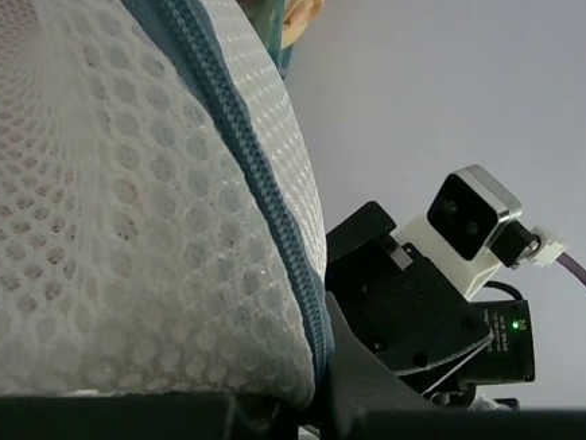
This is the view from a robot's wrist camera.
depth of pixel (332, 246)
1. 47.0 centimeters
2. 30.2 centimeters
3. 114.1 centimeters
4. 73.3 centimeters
2. 30.2 centimeters
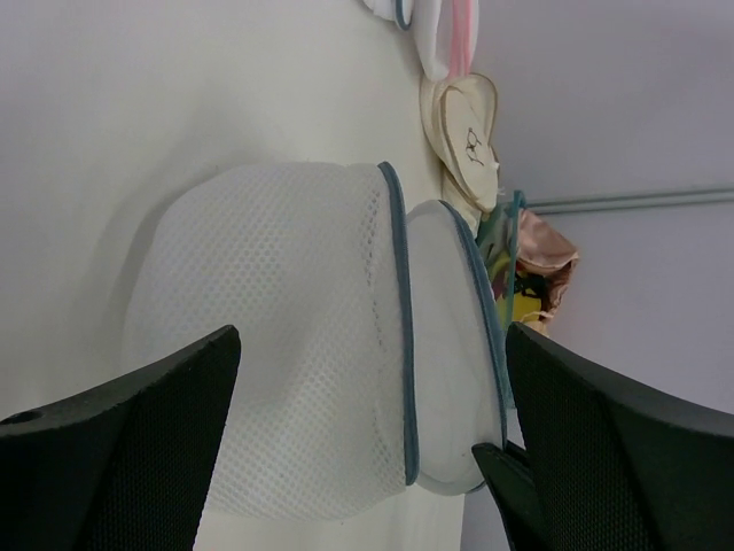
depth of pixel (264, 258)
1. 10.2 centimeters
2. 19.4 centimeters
2. 19.4 centimeters
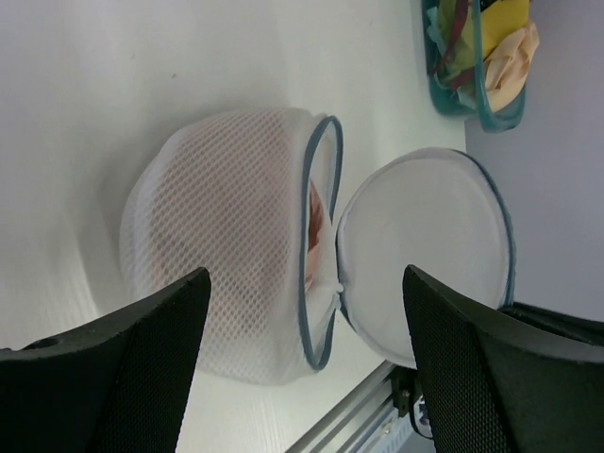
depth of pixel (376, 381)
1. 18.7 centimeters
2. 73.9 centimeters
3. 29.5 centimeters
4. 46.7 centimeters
4. 46.7 centimeters
